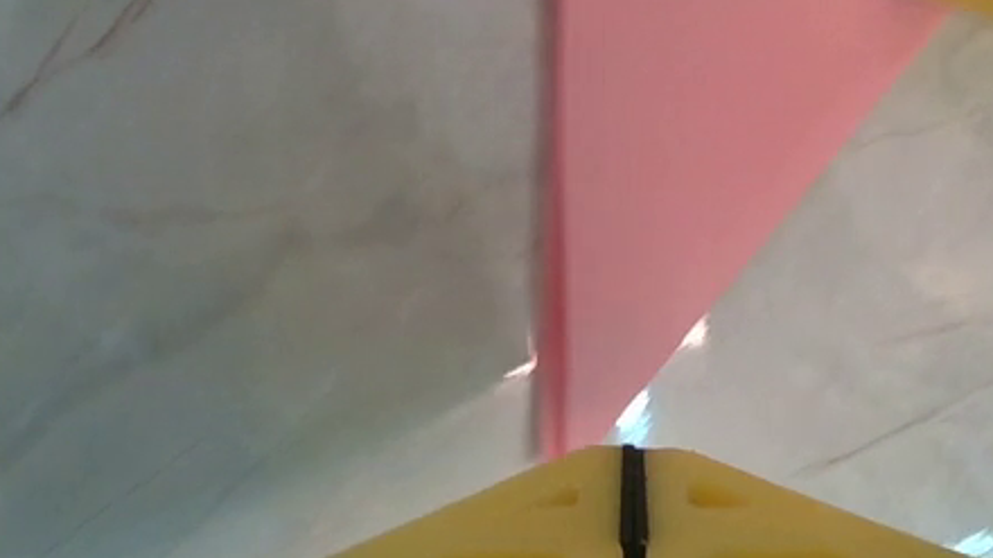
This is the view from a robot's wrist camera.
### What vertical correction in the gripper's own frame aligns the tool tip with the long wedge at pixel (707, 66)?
up 34 millimetres

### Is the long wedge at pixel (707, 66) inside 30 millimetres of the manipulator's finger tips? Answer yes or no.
no

